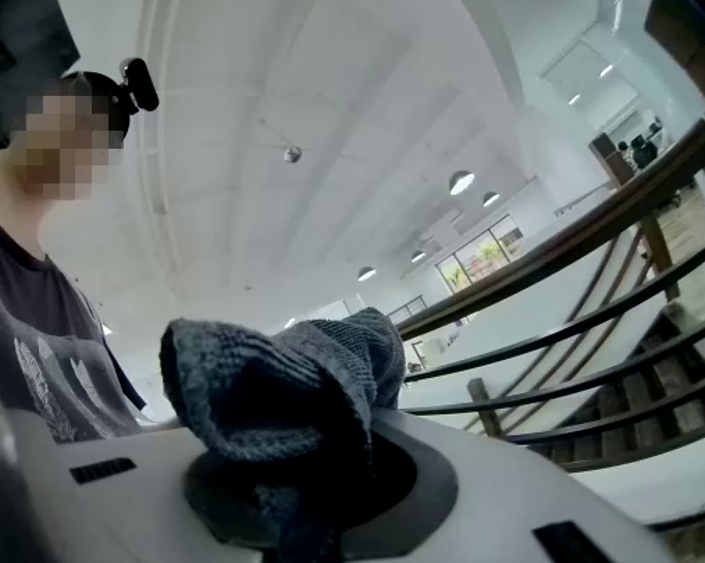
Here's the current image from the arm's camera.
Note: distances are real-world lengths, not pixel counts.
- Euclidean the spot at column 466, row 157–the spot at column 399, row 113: 8 feet.
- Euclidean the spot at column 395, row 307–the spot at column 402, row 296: 2 feet.
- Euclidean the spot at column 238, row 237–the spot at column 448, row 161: 16 feet.
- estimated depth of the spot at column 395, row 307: 26 feet.
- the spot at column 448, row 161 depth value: 14 feet.
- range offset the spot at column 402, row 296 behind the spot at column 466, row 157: 13 feet.
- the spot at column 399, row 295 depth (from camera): 27 feet.
